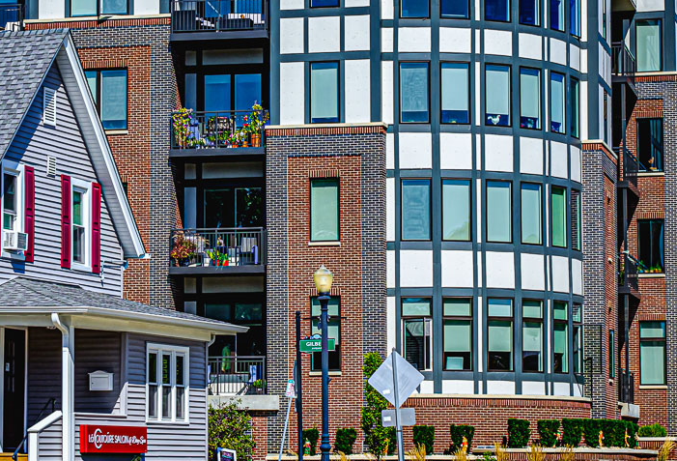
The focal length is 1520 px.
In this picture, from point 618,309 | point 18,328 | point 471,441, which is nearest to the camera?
point 18,328

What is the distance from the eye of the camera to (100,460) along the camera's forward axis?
29271 mm

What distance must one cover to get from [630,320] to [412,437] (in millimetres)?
15520

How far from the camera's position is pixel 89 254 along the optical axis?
34.4 metres

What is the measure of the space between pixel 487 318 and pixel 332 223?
19.1 ft

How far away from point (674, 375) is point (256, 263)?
750 inches

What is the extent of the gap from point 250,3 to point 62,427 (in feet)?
86.3

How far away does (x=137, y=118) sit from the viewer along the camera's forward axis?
50.4 meters

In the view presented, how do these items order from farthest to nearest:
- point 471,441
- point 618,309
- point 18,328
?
point 618,309, point 471,441, point 18,328

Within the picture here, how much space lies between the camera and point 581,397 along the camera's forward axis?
51.1m

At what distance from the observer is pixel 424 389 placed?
4861 cm

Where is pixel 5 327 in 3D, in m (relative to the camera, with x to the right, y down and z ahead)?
(-6.60, 1.92, 29.80)

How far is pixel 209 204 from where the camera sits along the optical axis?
169 ft

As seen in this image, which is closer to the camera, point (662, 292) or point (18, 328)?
point (18, 328)

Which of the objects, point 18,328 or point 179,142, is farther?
point 179,142

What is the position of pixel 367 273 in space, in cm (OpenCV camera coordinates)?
(92, 135, 4852)

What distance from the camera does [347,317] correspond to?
48.4 metres

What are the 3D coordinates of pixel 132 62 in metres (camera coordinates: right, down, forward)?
(-6.87, -5.62, 50.41)

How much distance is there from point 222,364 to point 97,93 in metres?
9.98

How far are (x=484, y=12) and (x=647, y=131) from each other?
13.8 m

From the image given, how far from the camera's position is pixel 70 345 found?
27.8 meters

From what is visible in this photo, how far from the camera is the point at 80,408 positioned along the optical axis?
30.6 m
